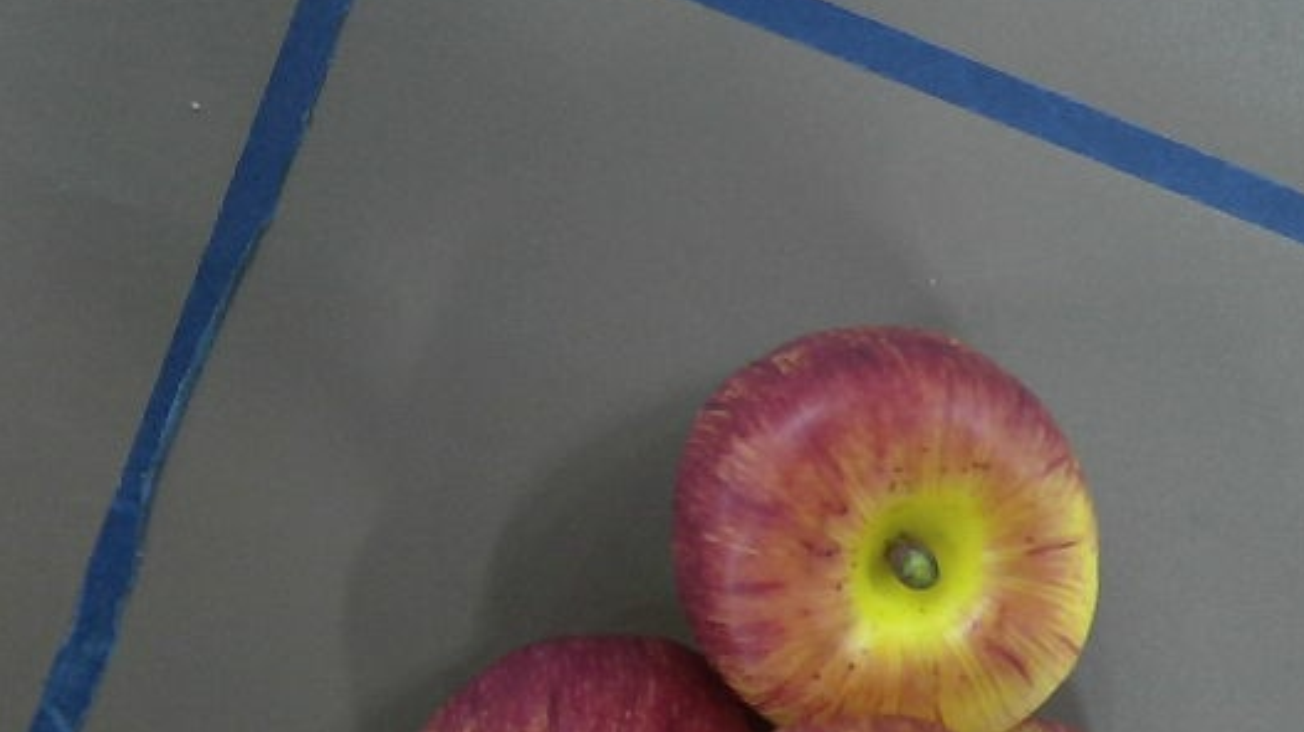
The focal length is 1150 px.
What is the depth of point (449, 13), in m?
0.22
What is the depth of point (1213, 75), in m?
0.23
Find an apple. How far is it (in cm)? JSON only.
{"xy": [887, 525], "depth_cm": 16.9}
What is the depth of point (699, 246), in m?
0.23
